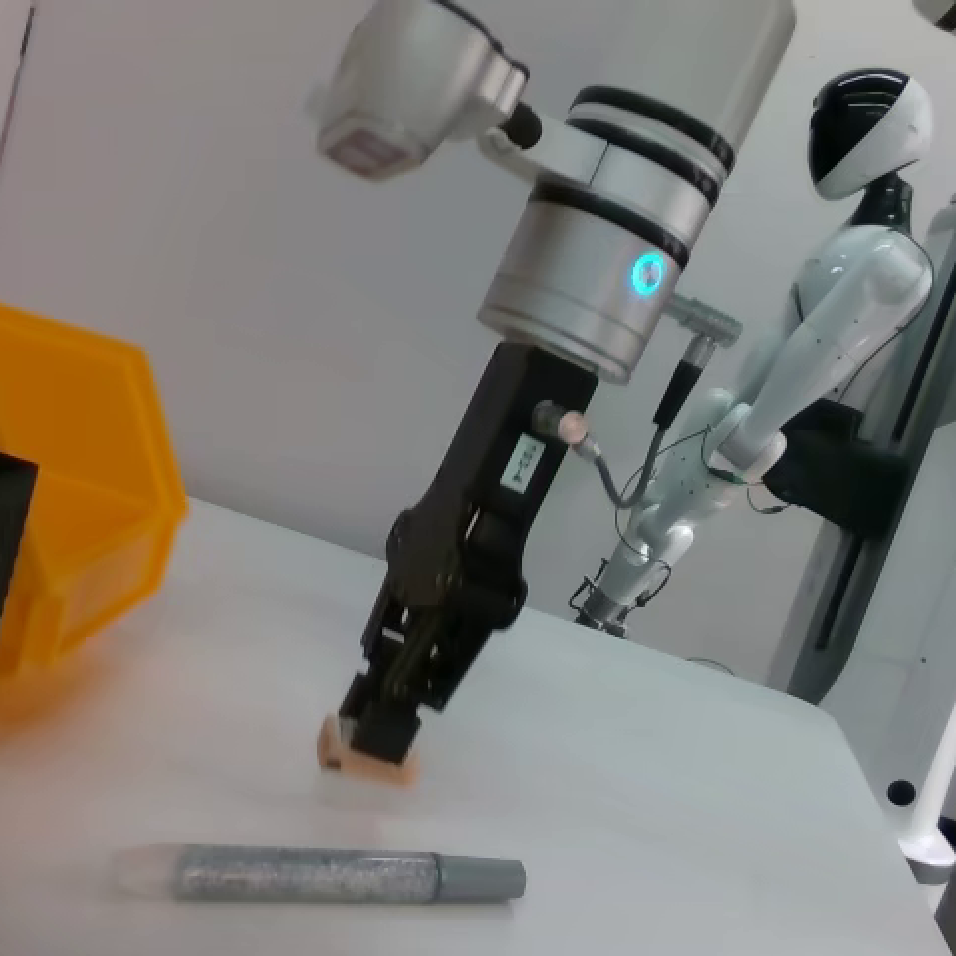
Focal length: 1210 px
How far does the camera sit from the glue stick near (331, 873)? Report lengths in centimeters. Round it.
36
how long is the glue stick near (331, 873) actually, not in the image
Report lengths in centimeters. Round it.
13
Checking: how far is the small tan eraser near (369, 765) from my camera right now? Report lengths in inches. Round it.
17
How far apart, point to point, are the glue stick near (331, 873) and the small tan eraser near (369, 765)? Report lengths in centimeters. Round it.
7
